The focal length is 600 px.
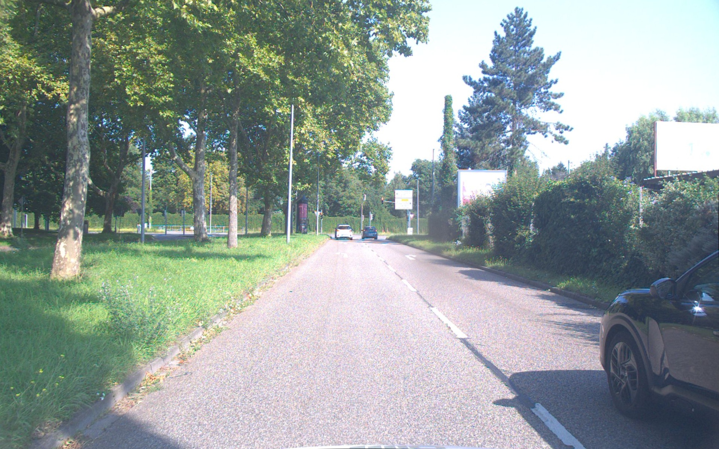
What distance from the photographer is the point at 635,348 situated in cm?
483

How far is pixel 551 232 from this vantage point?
18041mm

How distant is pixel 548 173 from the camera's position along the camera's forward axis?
73.1ft

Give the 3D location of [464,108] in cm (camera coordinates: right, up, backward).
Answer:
(858, 932, -5243)

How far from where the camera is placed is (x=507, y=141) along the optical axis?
54.1 metres

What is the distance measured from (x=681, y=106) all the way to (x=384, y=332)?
49374mm

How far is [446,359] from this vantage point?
7121 millimetres

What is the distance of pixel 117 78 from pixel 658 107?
133ft

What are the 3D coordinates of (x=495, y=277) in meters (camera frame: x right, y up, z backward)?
(3.97, -1.66, -18.48)

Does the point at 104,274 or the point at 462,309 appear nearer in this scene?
the point at 462,309

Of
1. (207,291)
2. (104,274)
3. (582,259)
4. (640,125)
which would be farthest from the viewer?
(640,125)

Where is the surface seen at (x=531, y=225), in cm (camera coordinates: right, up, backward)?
(593, -14, -2160)

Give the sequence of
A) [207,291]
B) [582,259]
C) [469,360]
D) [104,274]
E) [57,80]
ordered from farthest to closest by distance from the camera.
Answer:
[57,80], [582,259], [104,274], [207,291], [469,360]

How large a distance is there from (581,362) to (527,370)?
876 millimetres

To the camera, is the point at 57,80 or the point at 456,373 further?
the point at 57,80

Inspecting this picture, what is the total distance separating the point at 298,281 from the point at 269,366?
8.97 m

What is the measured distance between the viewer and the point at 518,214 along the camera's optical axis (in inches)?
871

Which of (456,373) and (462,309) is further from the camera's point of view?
(462,309)

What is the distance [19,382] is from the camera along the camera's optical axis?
4.52 m

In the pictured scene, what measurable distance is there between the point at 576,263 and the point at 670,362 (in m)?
12.1

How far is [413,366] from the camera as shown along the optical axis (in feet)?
21.9

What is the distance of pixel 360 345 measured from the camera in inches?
308

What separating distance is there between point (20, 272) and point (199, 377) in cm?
737
